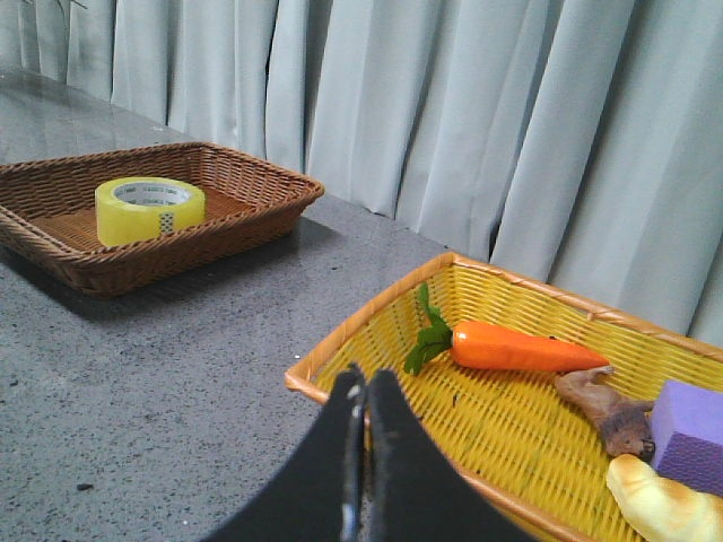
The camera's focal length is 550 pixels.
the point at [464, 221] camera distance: 73.2 centimetres.
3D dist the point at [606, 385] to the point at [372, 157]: 45.8 centimetres.
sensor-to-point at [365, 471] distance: 9.1 centimetres.
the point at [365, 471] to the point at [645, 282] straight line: 62.6 centimetres.
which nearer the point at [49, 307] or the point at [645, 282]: The point at [49, 307].
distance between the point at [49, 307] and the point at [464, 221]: 48.4 centimetres.
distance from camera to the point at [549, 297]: 52.8 centimetres.
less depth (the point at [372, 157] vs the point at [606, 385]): The point at [606, 385].
